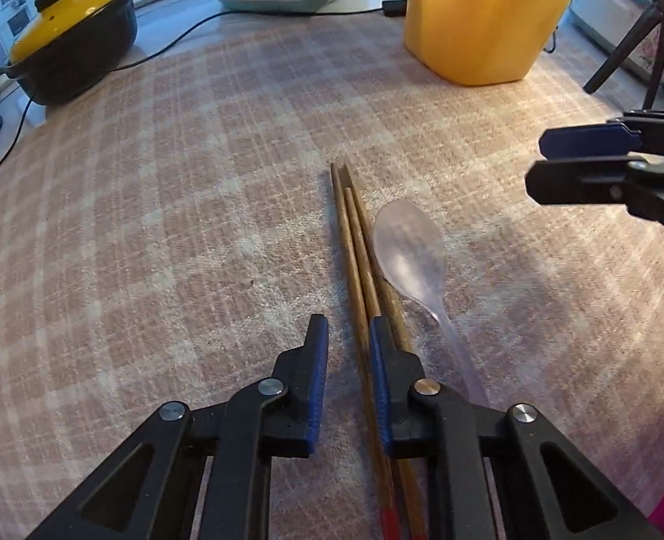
What depth would a depth sensor at the camera report for the surface at (536, 217)? Report lengths in metres. Round it. Digits only.

0.17

Distance from the surface at (594, 137) to the surface at (544, 269)? Report lengths in metres. Round it. Digits only.

0.08

The surface at (446, 338) closer than 0.32 metres to the lens?

yes

Estimate the real-world distance between the surface at (187, 3) and the surface at (446, 338). Report lengths in metres. Round it. Digits only.

0.48

I want to know how far the surface at (544, 269) is from the camera. Report lengths in metres. Round it. Digits only.

0.16

